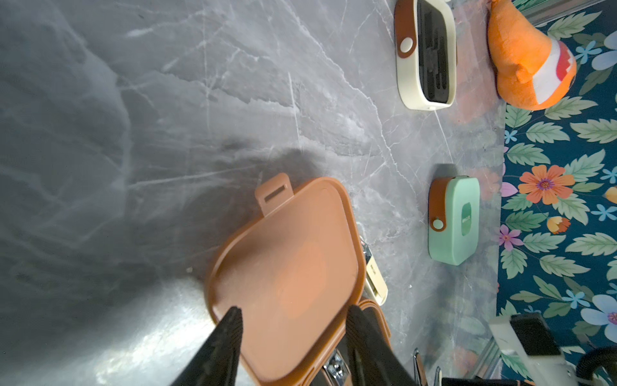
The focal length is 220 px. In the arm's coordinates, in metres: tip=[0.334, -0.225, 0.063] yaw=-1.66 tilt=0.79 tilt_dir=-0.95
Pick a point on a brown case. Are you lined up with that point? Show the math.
Brown case: at (290, 267)
Spot straight below the gripper: (264, 291)
Gap right in the image ≈ 0.017 m
Gap up in the image ≈ 0.010 m
Image right, in the arm's axes = (cos(yaw), sin(yaw)) = (cos(-1.66), sin(-1.66)) = (-0.089, -0.996)
Image up, in the arm's axes = (-sin(yaw), cos(yaw)) = (0.996, -0.089)
Move = gap right × image right + gap up × image up = 0.017 × (-0.089, -0.996) + 0.010 × (0.996, -0.089) = (0.008, -0.018) m
Goal = tip + move = (0.334, -0.225) + (0.008, -0.018) = (0.342, -0.243) m
Length of the move = √(0.008² + (-0.018)²) = 0.01970 m
Lined up (within 0.02 m)? 0.01970 < 0.02, so yes
